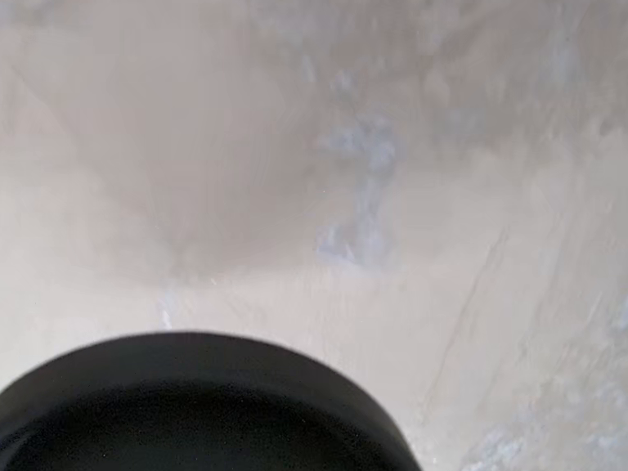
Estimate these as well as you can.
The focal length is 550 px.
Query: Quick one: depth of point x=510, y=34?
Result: 251mm.
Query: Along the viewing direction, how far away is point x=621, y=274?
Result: 262mm.
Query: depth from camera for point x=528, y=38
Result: 252mm.
